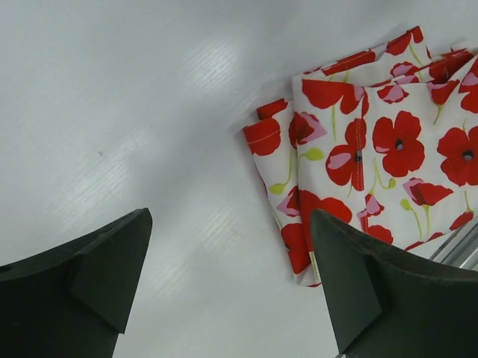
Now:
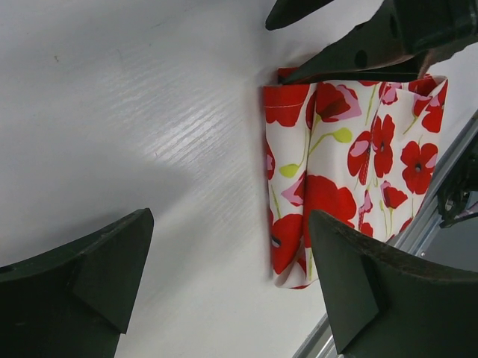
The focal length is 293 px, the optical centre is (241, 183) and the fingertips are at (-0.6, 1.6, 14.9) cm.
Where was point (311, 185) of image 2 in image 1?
[301, 198]
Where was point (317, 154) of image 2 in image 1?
[300, 171]
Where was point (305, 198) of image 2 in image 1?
[300, 209]
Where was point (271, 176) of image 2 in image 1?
[267, 194]
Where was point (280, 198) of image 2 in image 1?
[277, 212]
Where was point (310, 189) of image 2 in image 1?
[301, 202]
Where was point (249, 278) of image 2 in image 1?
[271, 278]
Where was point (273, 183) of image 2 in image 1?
[270, 200]
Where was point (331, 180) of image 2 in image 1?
[313, 193]
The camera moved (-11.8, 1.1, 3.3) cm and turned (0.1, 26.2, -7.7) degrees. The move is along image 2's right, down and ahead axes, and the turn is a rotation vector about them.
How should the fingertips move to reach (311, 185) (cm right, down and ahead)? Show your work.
Same point in image 1: (301, 198)
Lens distortion: small
Corrected for the turn = (301, 198) rotated by (-0.1, -26.2, 7.7) degrees = (162, 198)
Shift in x = 162 - 311 = -149 px
Pixels from centre = 162 - 241 = -79 px
Depth = (focal length * move right - pixels from centre * move ahead) / shift = (293 * (-11.8) - (-79) * 3.3) / (-149) = (-3457.4 - (-260.7)) / (-149) = -3196.7 / (-149) = 21.5 cm
Right of the camera = (x - centre x) * depth / focal length = (311 - 241) * 21.5 / 293 = 5.1 cm
Down from the camera = (y - centre y) * depth / focal length = (185 - 183) * 21.5 / 293 = 0.1 cm
Offset = (right, down, depth) - fingertips = (5.1, 0.1, 21.5) - (-0.6, 1.6, 14.9) = (5.7, -1.5, 6.6) cm
Between the fingers? no
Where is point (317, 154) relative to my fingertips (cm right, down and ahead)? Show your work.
Same point in image 1: (300, 171)
Lens distortion: small
Corrected for the turn = (300, 171) rotated by (-0.1, -26.2, 7.7) degrees = (165, 170)
Shift in x = 165 - 317 = -152 px
Pixels from centre = 165 - 241 = -76 px
Depth = (focal length * move right - pixels from centre * move ahead) / shift = (293 * (-11.8) - (-76) * 3.3) / (-152) = (-3457.4 - (-250.8)) / (-152) = -3206.6 / (-152) = 21.1 cm
Right of the camera = (x - centre x) * depth / focal length = (317 - 241) * 21.1 / 293 = 5.5 cm
Down from the camera = (y - centre y) * depth / focal length = (154 - 183) * 21.1 / 293 = -2.1 cm
Offset = (right, down, depth) - fingertips = (5.5, -2.1, 21.1) - (-0.6, 1.6, 14.9) = (6.1, -3.7, 6.2) cm
Between the fingers? no
